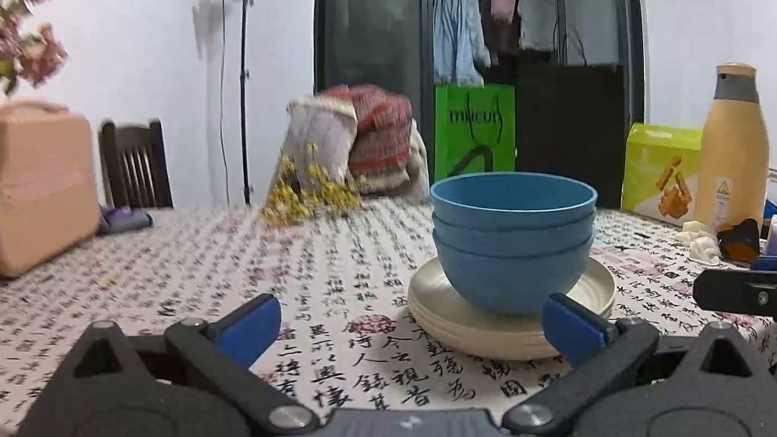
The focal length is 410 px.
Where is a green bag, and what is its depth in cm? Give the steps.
Position in the image: (472, 118)
Opposite edges: (435, 132), (514, 132)
Span in pixels = 514 - 435 = 79 px
Real span ≈ 19.2 cm
Distance from the camera = focal length · real span / span in pixels = 410 · 19.2 / 79 = 99.6 cm
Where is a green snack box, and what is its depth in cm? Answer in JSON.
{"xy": [662, 158], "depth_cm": 75.7}
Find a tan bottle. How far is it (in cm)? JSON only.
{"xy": [733, 173], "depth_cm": 54.4}
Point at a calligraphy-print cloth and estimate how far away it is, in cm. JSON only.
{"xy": [350, 344], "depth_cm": 35.6}
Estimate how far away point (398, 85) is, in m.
2.466
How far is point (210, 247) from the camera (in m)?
0.624
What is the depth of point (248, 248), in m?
0.632
